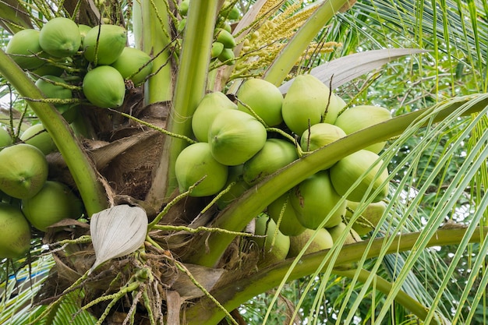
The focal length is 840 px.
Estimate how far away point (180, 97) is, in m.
2.715
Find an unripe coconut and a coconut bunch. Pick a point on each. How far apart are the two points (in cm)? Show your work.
Unripe coconut: pixel (51, 206), depth ~ 273.1 cm
Coconut bunch: pixel (281, 143), depth ~ 256.3 cm
Gap in the image plane ~ 76.6 cm
Depth gap = 273.1 - 256.3 = 16.8 cm
Straight-line distance = sqrt(gap in the image plane**2 + depth gap**2) = sqrt(76.6**2 + 16.8**2) = 78.4 cm
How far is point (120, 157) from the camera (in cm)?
281.1
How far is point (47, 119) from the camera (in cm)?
263.6
